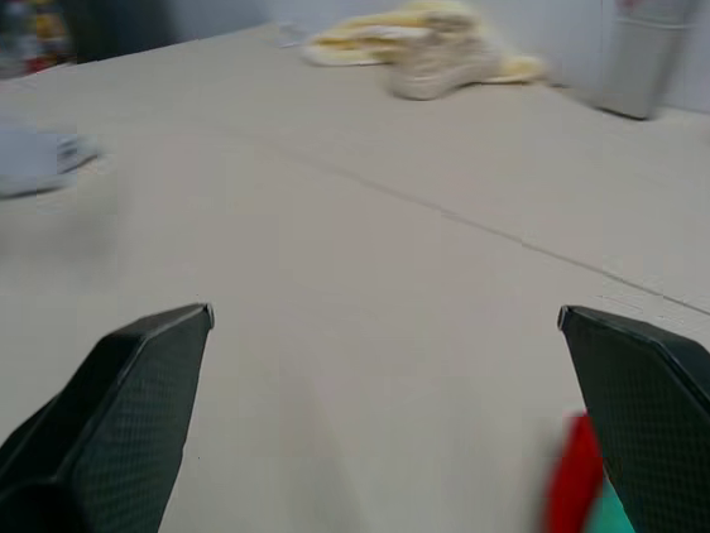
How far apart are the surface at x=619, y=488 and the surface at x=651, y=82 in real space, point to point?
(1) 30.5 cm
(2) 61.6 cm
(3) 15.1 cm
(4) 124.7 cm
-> (2) 61.6 cm
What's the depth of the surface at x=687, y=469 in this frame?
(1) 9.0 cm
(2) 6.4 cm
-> (2) 6.4 cm
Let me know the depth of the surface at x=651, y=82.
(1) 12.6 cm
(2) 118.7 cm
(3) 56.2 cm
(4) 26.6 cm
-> (3) 56.2 cm
